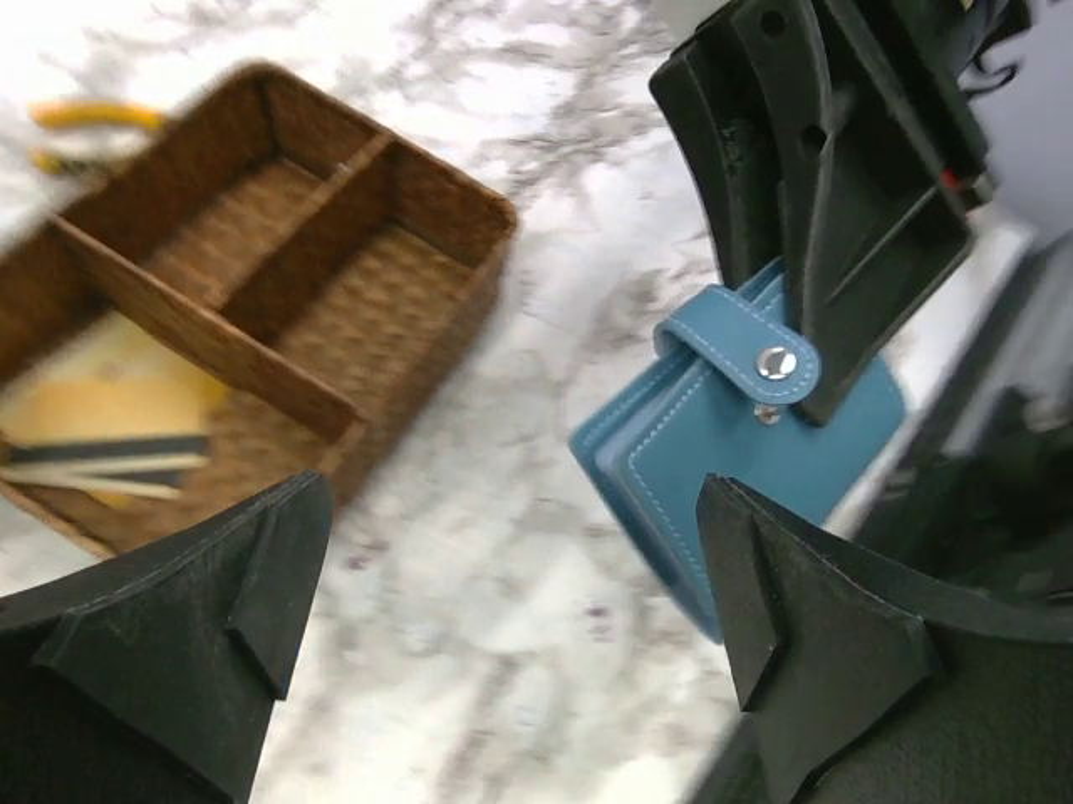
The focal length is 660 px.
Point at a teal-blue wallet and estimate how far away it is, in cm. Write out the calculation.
Location: (710, 411)
Opposite edges: (635, 544), (811, 344)
Apparent size = sqrt((811 - 635)^2 + (544 - 344)^2) = 266 px
True size ≈ 7.3 cm
Distance = focal length * true size / apparent size = 660 * 7.3 / 266 = 18.1 cm
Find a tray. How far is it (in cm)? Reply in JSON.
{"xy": [299, 250], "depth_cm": 35.6}
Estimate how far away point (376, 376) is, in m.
0.396
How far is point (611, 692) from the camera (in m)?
0.350
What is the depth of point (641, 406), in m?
0.185
